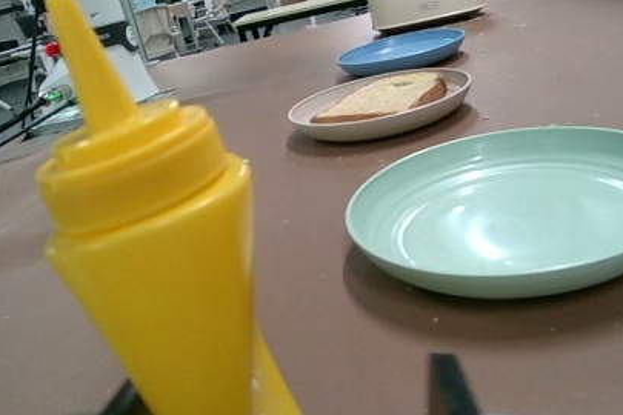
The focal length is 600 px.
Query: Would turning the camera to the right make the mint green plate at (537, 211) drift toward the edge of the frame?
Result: no
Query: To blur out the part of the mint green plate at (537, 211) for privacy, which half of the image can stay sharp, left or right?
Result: left
